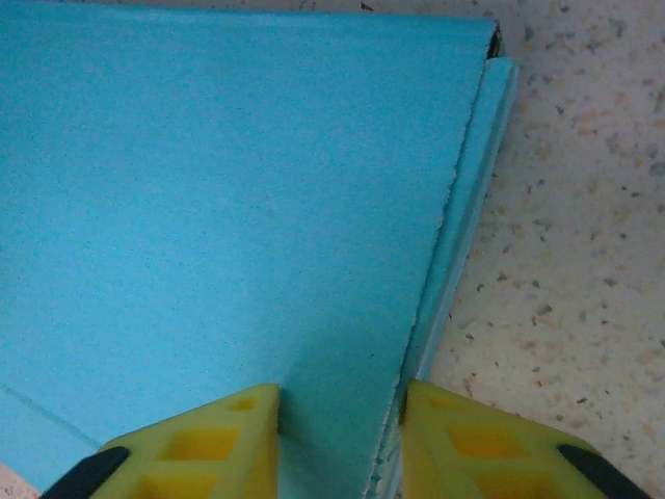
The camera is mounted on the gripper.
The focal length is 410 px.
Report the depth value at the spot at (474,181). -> About 8.0 cm.
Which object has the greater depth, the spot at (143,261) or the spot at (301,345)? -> The spot at (143,261).
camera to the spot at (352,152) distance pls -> About 8.8 cm.
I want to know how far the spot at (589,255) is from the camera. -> About 9.7 cm.
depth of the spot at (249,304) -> About 10.2 cm.
